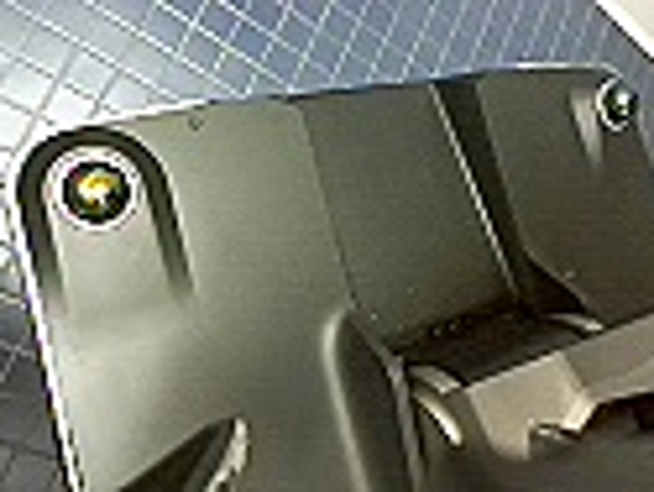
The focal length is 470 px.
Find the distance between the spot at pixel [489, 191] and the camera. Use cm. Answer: About 49.9 centimetres from the camera.
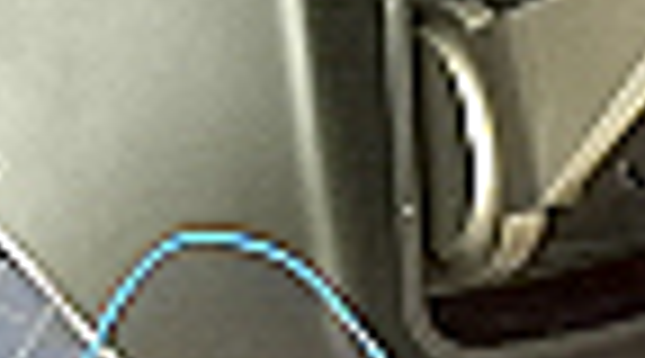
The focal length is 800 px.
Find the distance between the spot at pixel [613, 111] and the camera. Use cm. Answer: About 28.6 centimetres from the camera.
